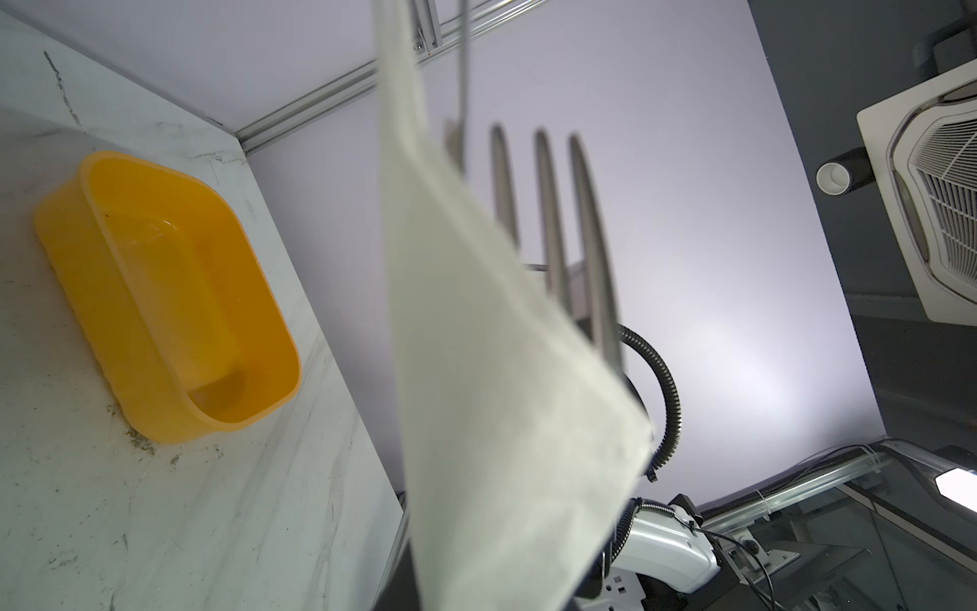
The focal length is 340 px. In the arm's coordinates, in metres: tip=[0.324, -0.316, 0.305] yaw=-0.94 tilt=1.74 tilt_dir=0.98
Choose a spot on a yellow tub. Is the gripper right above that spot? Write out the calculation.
Yellow tub: pixel (150, 255)
Where the gripper would land: below the picture
Error right in the picture ≈ -0.216 m
Error up in the picture ≈ 0.273 m
Picture right, in the arm's axes = (cos(yaw), sin(yaw)) = (cos(-0.94), sin(-0.94)) = (0.590, -0.808)
Picture up, in the arm's axes = (-sin(yaw), cos(yaw)) = (0.808, 0.590)
Move = error right · picture right + error up · picture up = -0.216 · (0.590, -0.808) + 0.273 · (0.808, 0.590) = (0.093, 0.336) m
Target = tip + move = (0.324, -0.316) + (0.093, 0.336) = (0.417, 0.020) m
Distance to move = √(0.093² + 0.336²) = 0.349 m
Lined up (within 0.02 m)? 0.349 ≥ 0.02, so no
